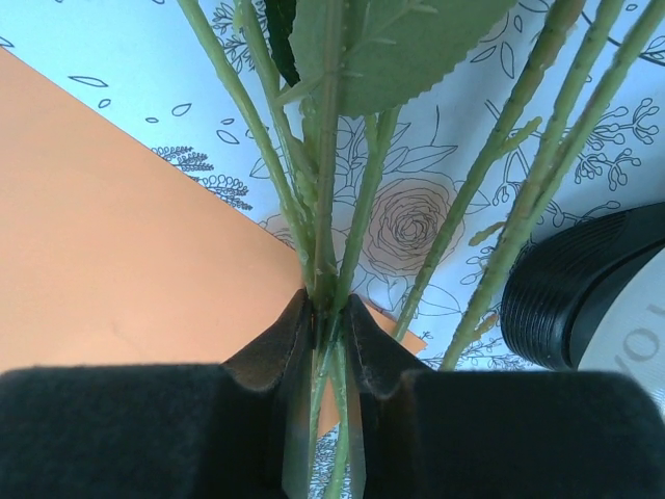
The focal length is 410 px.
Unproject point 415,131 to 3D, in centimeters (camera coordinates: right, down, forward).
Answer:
(2.4, -3.5, 12.4)

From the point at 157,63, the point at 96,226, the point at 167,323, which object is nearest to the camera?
the point at 157,63

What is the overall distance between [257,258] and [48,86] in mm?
75

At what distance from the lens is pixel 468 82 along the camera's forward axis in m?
0.118

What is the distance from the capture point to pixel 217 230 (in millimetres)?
133

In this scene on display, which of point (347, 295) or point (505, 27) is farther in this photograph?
point (347, 295)

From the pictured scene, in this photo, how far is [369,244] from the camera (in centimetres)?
14.2

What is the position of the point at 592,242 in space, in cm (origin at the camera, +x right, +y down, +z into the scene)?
(8.4, -0.2, 13.1)

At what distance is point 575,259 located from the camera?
13.2cm

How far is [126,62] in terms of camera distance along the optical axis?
10.6 centimetres

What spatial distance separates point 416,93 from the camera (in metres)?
0.088

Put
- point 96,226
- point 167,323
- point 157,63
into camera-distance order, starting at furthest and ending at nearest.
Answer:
point 167,323, point 96,226, point 157,63

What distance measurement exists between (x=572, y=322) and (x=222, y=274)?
118 mm

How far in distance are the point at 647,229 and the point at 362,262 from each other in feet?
0.302

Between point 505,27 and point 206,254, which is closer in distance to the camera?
point 505,27

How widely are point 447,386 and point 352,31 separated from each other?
2.84 inches

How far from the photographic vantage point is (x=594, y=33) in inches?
4.45

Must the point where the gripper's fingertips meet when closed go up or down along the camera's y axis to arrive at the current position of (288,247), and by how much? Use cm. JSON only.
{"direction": "up", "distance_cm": 1.9}

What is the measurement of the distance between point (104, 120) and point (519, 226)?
133 mm

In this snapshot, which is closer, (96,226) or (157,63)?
(157,63)

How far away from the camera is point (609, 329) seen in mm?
126

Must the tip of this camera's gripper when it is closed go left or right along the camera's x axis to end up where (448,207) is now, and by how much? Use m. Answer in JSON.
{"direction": "right", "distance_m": 0.040}

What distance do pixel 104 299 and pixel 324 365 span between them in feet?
0.269

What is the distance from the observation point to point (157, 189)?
0.124m

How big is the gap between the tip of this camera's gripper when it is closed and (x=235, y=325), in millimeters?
37

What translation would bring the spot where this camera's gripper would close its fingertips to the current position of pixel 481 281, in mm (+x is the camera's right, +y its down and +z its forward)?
(58, -6, 6)

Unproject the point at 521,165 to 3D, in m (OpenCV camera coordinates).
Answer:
(0.061, -0.027, 0.133)
